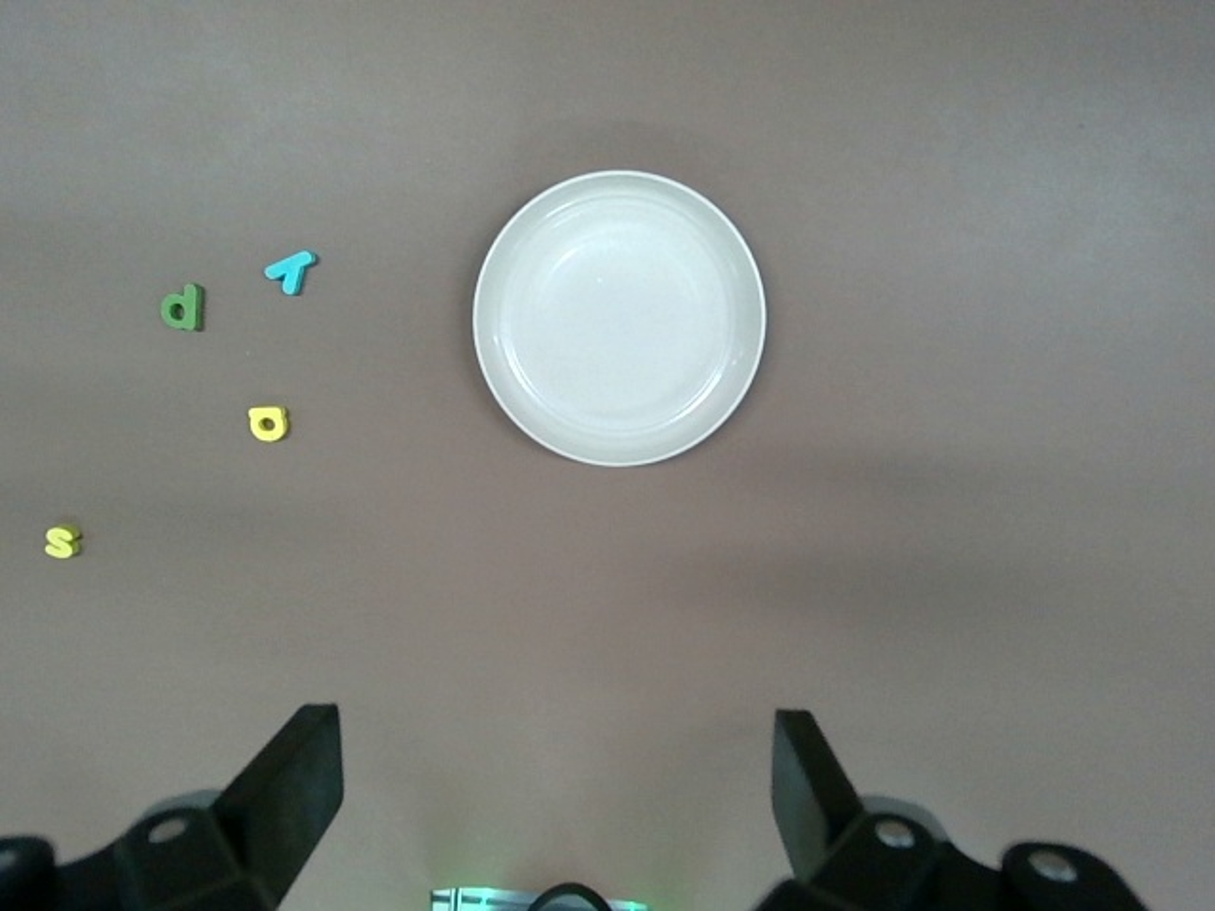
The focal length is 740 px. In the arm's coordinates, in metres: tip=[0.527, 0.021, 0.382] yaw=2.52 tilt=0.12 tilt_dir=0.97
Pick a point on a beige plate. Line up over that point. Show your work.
Beige plate: pixel (621, 316)
Spot straight below the gripper: (590, 418)
Offset right in the picture ~ 0.023 m
Offset up in the picture ~ 0.073 m
Picture right, in the arm's axes = (cos(yaw), sin(yaw)) = (cos(2.52), sin(2.52)) = (-0.813, 0.582)
Picture up, in the arm's axes = (-sin(yaw), cos(yaw)) = (-0.582, -0.813)
Move = offset right * picture right + offset up * picture up = 0.023 * (-0.813, 0.582) + 0.073 * (-0.582, -0.813) = (-0.061, -0.046) m
Goal = tip + move = (0.527, 0.021) + (-0.061, -0.046) = (0.466, -0.025) m
Distance to move = sqrt((-0.061)**2 + (-0.046)**2) = 0.076 m
Lined up already (within 0.02 m)? 0.076 >= 0.02, so no
